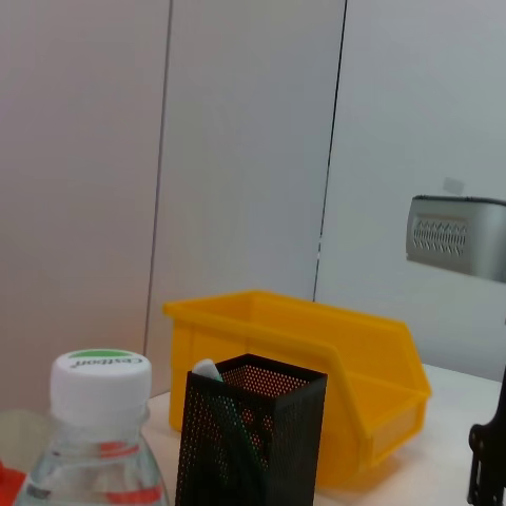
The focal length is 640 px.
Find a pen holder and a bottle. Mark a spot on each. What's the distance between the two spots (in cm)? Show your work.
Pen holder: at (251, 426), depth ~ 41.1 cm
Bottle: at (97, 463), depth ~ 21.4 cm
Difference in the image plane ~ 4.8 cm
Depth difference = 41.1 - 21.4 = 19.7 cm
Straight-line distance = sqrt(difference in the image plane**2 + depth difference**2) = sqrt(4.8**2 + 19.7**2) = 20.3 cm
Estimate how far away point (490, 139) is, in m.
0.92
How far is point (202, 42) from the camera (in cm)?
67.0
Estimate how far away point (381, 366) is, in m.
0.62
